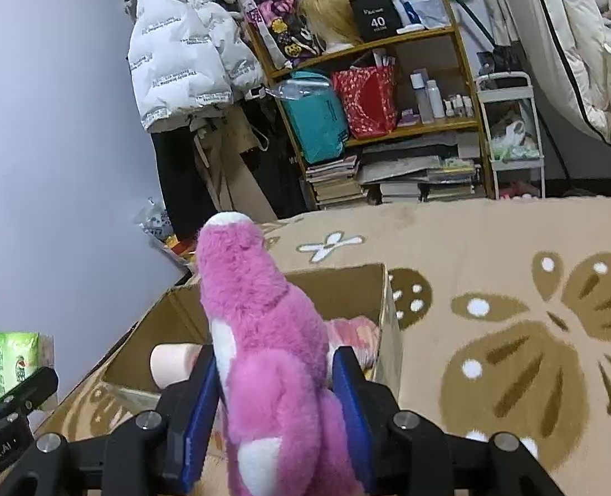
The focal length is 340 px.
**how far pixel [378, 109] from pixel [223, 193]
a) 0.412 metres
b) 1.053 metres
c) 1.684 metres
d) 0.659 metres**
d) 0.659 metres

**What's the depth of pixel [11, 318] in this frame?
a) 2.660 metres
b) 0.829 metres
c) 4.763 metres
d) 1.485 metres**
b) 0.829 metres

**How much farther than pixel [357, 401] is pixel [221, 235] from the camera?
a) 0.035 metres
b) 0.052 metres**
a) 0.035 metres

